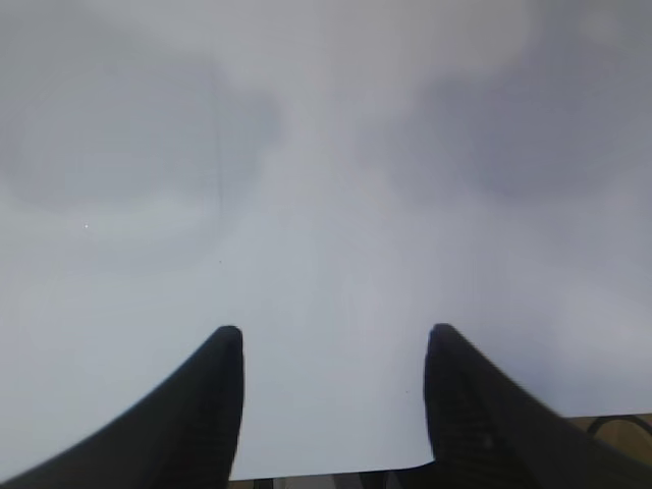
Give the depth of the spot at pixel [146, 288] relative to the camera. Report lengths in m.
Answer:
0.233 m
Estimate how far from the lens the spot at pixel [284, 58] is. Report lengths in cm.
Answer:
22.6 cm
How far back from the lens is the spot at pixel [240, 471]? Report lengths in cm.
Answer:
25.0 cm
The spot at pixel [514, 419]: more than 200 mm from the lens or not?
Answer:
No
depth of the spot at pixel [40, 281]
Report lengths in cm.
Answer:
22.6 cm
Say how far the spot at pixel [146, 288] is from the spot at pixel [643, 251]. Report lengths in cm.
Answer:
25.3 cm
